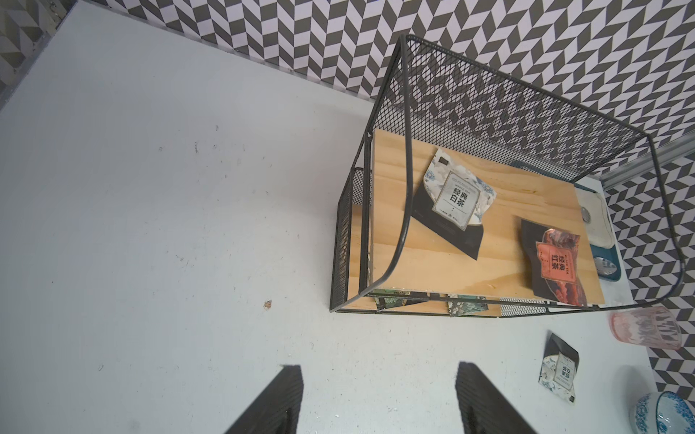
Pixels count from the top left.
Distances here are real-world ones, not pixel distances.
The distance of the spot at (251, 20) from the spot at (581, 378) is about 81cm.
Along the camera's viewing axis, the spot at (251, 20) is 38cm out.
The spot at (539, 249) has a depth from the camera of 27cm.
